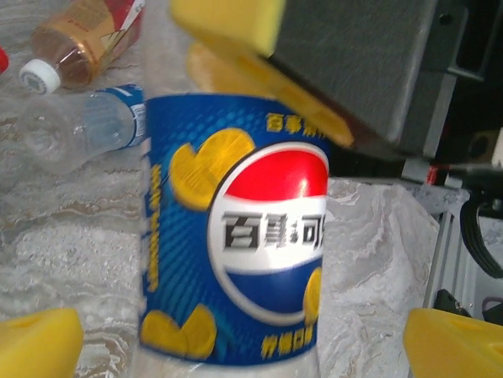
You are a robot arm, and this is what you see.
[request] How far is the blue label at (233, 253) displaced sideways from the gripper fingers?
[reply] left: 0.1 inches
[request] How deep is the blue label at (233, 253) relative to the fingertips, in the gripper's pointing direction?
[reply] 0.3 inches
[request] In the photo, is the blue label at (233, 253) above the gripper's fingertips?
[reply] yes
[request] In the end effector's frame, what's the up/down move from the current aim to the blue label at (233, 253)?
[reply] up: 0.8 inches
